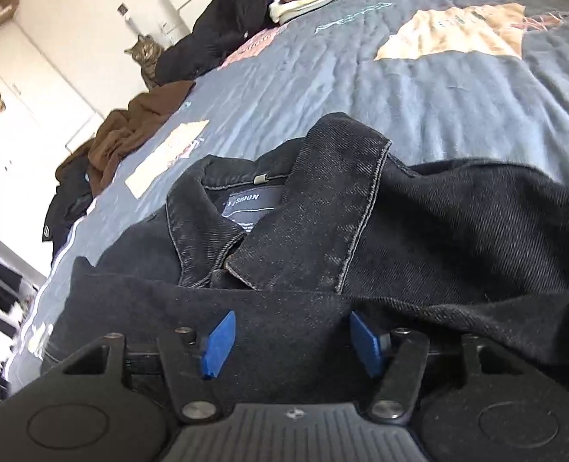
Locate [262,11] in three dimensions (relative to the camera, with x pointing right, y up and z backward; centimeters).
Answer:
(-7.2, 67.4, -81.8)

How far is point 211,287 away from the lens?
189 millimetres

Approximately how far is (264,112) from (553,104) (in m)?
0.333

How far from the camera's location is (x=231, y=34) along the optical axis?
891 mm

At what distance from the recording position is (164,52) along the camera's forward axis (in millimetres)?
1065

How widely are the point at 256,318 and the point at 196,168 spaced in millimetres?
168

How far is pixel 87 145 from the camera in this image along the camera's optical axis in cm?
108.3

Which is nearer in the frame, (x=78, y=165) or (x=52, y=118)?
(x=78, y=165)

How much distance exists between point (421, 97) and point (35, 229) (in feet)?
6.687

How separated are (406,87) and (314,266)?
0.656 feet

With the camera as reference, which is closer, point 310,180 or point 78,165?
point 310,180

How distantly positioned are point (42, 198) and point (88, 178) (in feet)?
3.276

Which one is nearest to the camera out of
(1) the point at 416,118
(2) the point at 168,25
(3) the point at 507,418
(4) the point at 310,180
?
(3) the point at 507,418

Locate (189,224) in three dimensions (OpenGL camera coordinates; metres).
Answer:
(-0.074, 0.005, -0.244)

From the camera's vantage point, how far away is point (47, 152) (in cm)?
160.9

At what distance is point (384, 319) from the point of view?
0.353 ft

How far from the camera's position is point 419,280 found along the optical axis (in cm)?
13.1

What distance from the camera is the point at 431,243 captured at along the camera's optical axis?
0.134 m

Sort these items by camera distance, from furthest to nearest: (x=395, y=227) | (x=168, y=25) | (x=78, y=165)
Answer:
(x=168, y=25)
(x=78, y=165)
(x=395, y=227)

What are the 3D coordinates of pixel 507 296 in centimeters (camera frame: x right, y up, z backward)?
(8.5, -2.4, -10.0)

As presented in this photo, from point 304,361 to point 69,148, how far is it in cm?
225.8

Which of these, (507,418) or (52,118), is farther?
(52,118)

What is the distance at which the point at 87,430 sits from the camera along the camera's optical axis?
0.043 m
